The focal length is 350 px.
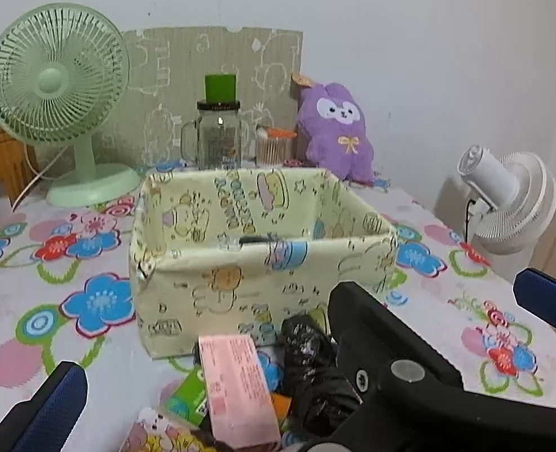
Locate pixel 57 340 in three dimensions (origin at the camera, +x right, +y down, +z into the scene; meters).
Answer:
(-0.189, 0.096, 0.244)

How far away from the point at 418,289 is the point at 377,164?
0.517 m

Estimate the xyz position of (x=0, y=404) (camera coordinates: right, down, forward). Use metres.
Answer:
(-0.207, 0.131, 0.173)

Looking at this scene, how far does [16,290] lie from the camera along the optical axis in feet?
0.958

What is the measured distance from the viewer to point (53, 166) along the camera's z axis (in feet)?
1.968

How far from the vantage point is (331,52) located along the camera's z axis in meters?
0.667

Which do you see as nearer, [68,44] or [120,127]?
[68,44]

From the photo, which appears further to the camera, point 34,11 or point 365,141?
point 365,141

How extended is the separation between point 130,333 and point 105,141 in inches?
19.48

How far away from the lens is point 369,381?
68 millimetres

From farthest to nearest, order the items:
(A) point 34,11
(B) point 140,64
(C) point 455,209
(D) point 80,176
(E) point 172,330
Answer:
(C) point 455,209 → (B) point 140,64 → (D) point 80,176 → (A) point 34,11 → (E) point 172,330

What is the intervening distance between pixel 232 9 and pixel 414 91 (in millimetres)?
454

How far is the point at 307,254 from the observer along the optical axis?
22.7cm

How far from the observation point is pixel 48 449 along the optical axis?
0.063m

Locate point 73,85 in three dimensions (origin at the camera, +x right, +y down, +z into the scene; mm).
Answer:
(-258, -195, 373)

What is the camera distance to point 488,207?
2.499 ft

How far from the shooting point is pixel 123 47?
0.395 m

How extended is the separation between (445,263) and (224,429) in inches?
13.83

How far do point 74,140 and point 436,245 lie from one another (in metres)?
0.540

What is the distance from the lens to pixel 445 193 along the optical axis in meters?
0.917

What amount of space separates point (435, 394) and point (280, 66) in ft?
2.295

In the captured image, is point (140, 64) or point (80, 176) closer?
point (80, 176)

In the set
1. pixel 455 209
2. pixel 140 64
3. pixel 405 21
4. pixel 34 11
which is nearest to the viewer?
pixel 34 11
